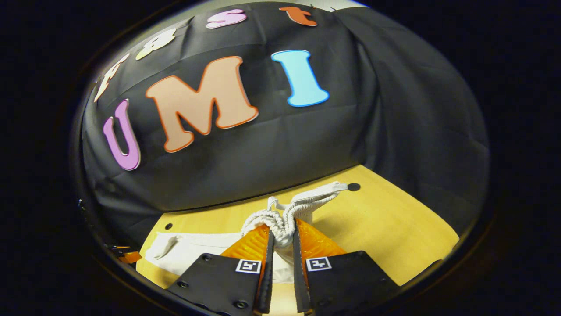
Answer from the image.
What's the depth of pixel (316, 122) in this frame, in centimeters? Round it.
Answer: Maybe 43 cm.
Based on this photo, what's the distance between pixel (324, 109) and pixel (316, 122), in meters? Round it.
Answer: My estimate is 0.06 m.
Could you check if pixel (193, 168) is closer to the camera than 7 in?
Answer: No
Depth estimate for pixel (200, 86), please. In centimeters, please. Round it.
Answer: 29 cm or so.
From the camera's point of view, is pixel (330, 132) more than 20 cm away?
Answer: Yes
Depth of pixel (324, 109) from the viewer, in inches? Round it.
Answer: Roughly 16 in from the viewpoint.
